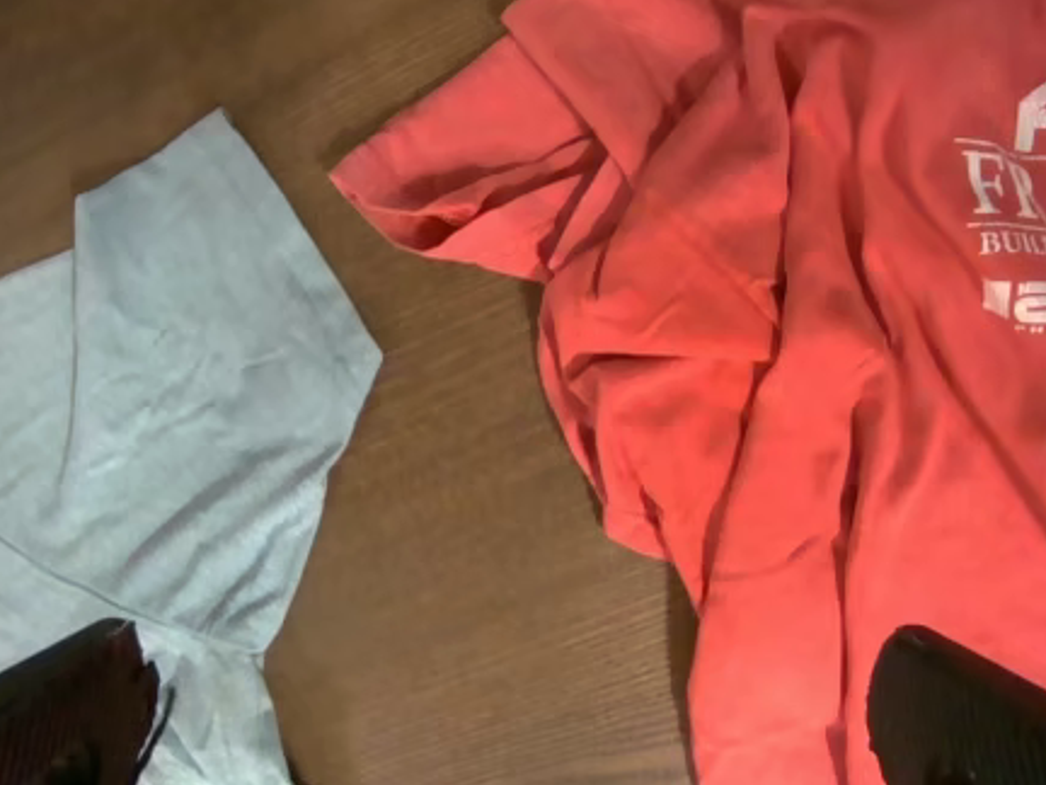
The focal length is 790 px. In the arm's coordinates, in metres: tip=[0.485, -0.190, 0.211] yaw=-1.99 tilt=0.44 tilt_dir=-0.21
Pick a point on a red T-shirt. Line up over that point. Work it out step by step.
Red T-shirt: at (880, 173)
Spot straight below the gripper: (564, 464)
Error right in the image ~ 0.108 m
Error up in the image ~ 0.104 m
Image right, in the arm's axes = (cos(yaw), sin(yaw)) = (cos(-1.99), sin(-1.99)) = (-0.407, -0.913)
Image up, in the arm's axes = (-sin(yaw), cos(yaw)) = (0.913, -0.407)
Move = error right * image right + error up * image up = 0.108 * (-0.407, -0.913) + 0.104 * (0.913, -0.407) = (0.051, -0.141) m
Target = tip + move = (0.485, -0.190) + (0.051, -0.141) = (0.536, -0.331) m
Distance to move = sqrt(0.051**2 + (-0.141)**2) = 0.150 m
Lined up to begin with (within 0.02 m)? 0.150 >= 0.02, so no
